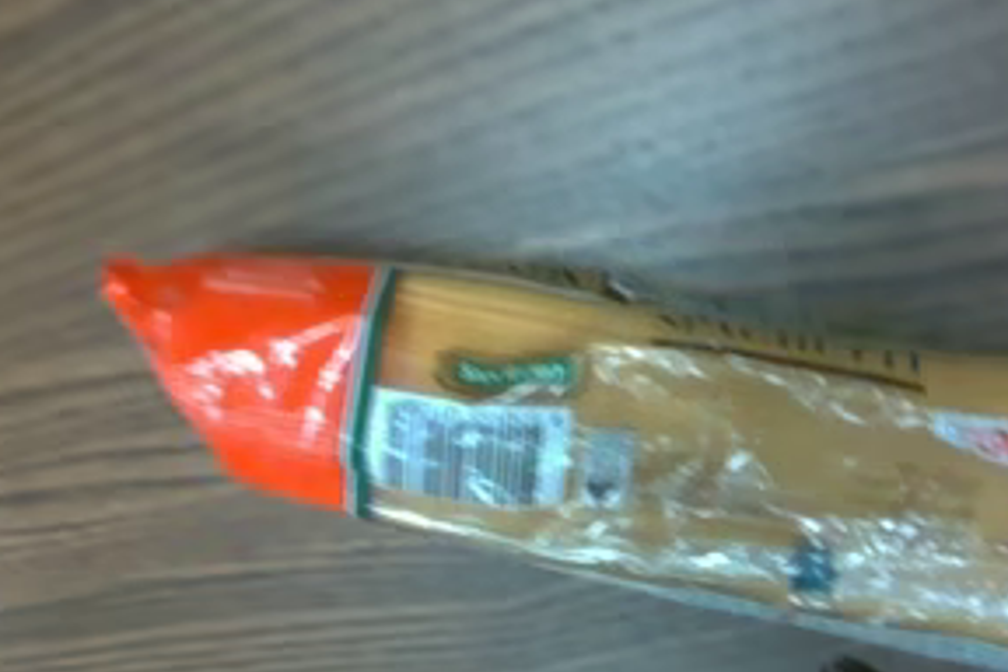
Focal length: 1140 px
Input: Where along the depth axis is the barcode near [477, 453], counting from the camera?
Output: 24.8 centimetres.
Input: wondering how long the barcode near [477, 453] is
Output: 4.3 centimetres.
